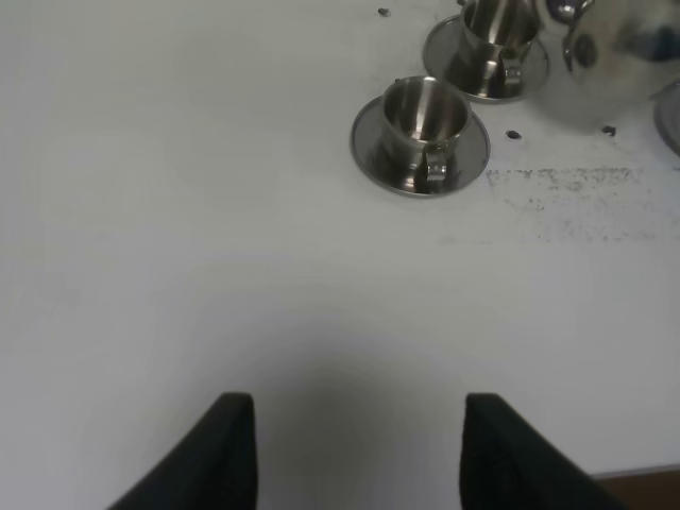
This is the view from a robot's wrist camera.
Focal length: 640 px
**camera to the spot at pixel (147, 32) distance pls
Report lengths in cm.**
48.6

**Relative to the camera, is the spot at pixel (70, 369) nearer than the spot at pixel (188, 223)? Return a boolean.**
true

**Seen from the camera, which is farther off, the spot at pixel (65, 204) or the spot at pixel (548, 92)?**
spot at pixel (548, 92)

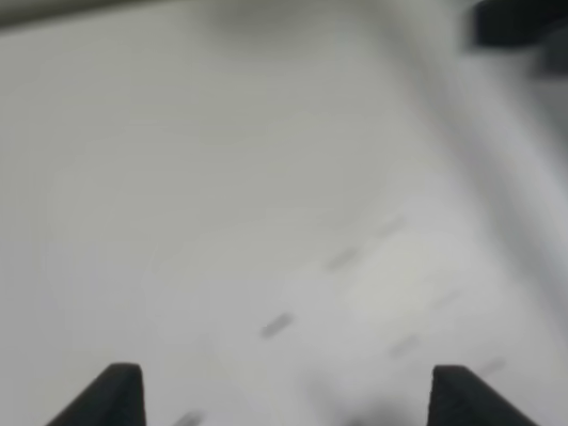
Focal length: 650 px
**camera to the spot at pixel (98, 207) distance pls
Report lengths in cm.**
31.5

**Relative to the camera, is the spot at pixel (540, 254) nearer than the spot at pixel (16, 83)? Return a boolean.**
false

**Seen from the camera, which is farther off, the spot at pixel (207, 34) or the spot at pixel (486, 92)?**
spot at pixel (486, 92)

